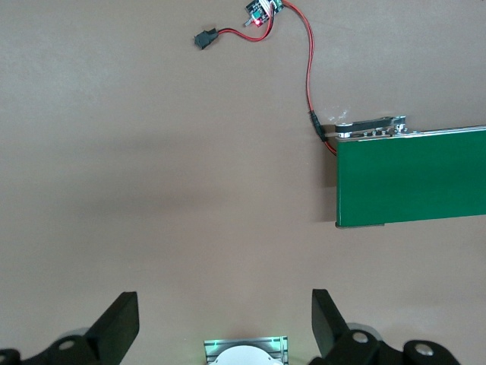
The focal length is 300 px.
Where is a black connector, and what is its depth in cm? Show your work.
Pixel: (205, 38)
Edge pixels: (197, 44), (215, 29)
Size in pixels = √((215 − 197)² + (44 − 29)²) = 23 px
True size ≈ 3.7 cm
Distance = focal length × true size / size in pixels = 300 × 3.7 / 23 = 48.3 cm
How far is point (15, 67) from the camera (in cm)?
49.0
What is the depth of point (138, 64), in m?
0.49
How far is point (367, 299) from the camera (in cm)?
64.8
